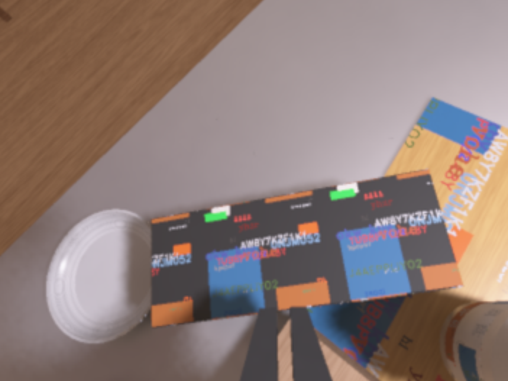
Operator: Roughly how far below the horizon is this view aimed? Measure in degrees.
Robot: 67
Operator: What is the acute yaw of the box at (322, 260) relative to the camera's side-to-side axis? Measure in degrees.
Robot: 6
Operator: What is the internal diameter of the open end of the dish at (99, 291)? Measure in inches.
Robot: 4.1
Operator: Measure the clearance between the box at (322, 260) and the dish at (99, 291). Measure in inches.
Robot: 1.2
